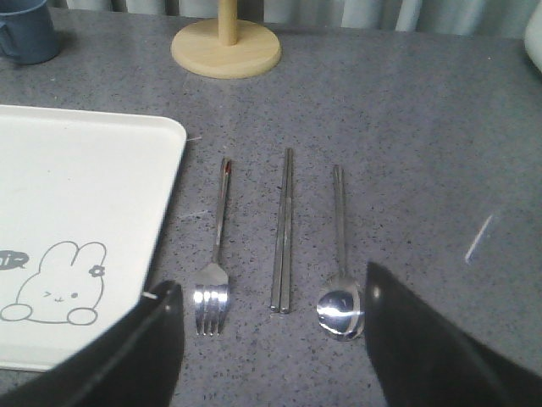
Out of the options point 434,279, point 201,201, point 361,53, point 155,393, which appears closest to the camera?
point 155,393

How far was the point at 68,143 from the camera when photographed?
425 millimetres

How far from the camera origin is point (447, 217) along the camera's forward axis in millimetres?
384

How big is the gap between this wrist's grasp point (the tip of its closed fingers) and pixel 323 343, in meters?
0.20

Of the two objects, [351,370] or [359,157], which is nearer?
[351,370]

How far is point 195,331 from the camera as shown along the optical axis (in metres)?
0.30

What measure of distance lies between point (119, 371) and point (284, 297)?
0.25m

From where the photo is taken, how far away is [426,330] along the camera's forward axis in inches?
3.29

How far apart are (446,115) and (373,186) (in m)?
0.16

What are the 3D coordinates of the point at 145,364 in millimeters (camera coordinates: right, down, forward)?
(-25, 35, 85)

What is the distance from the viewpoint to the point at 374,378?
280 mm

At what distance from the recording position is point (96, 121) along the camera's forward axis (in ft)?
1.46

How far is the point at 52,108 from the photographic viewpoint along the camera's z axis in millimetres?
444

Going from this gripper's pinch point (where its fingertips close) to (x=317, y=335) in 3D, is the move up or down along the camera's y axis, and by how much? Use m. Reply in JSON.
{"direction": "down", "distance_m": 0.069}

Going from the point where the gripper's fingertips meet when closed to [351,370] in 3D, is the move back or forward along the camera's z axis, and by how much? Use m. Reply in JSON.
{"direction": "forward", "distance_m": 0.167}

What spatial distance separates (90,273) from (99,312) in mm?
36

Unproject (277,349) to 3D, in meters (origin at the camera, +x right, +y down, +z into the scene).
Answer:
(0.006, 0.108, 0.290)

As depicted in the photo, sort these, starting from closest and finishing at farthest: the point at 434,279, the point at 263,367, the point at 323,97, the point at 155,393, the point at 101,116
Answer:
the point at 155,393 < the point at 263,367 < the point at 434,279 < the point at 101,116 < the point at 323,97

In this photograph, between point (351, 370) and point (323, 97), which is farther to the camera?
point (323, 97)

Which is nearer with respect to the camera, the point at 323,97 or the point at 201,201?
the point at 201,201

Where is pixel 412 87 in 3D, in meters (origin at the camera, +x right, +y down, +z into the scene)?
(0.184, -0.135, 0.537)

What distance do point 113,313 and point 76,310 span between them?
0.03 m

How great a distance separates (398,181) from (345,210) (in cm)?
7.1

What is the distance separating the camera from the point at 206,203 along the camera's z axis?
381 mm

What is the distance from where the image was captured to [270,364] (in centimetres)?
28.3

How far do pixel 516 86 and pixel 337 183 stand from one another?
32.6 cm

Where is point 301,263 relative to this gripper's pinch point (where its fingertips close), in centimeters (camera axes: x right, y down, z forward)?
(2.4, 2.5, 22.5)
